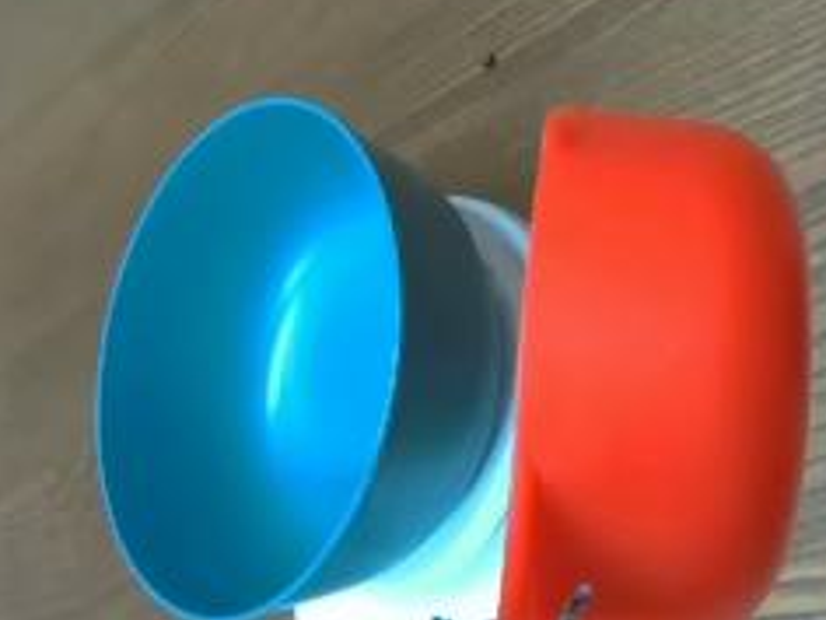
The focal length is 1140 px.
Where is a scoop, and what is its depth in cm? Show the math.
Position in the image: (659, 373)
Edges: (513, 512), (789, 534)
Span in the image = √((789 − 513)² + (534 − 512)²) = 277 px
True span ≈ 2.7 cm
Distance = focal length × true span ÷ span in the image = 1140 × 2.7 ÷ 277 = 11.1 cm
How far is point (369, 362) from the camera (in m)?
0.416
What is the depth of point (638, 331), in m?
0.105
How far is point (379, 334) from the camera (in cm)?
41.4
